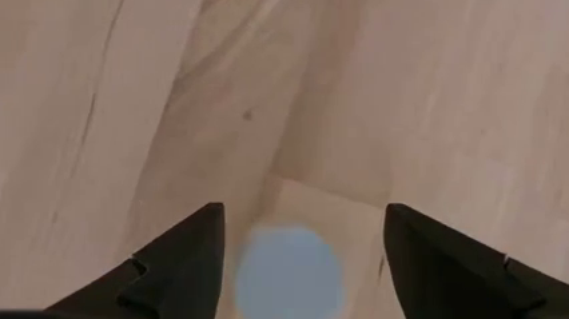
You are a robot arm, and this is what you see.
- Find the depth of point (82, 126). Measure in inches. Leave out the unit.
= 5.8
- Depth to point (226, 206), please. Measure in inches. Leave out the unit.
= 6.0
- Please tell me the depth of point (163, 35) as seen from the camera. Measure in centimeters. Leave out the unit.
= 15.1
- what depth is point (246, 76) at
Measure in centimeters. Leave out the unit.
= 15.4
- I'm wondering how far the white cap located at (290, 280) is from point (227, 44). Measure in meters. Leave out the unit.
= 0.086
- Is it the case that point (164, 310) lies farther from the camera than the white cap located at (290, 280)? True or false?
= false
